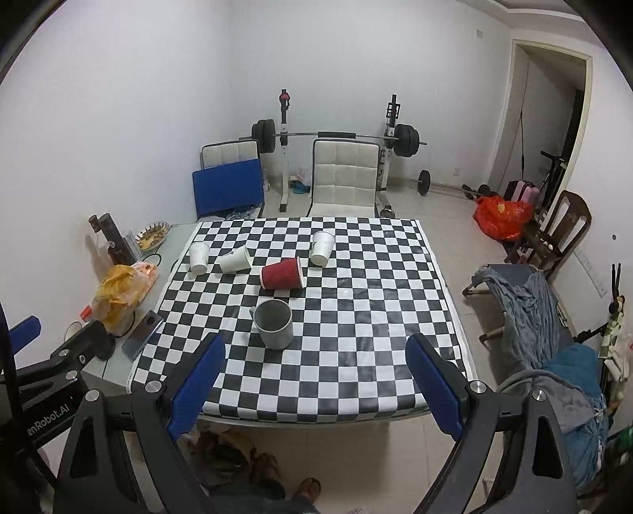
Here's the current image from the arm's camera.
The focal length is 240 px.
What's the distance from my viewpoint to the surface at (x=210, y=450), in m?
about 0.802 m
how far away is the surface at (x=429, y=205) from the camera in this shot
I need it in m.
about 2.402 m
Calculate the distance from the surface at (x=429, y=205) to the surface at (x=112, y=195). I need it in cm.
about 269.8 cm
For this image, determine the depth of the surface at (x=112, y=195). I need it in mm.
about 663 mm
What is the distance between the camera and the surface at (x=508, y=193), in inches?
about 94.6 in
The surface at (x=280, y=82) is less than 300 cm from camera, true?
yes
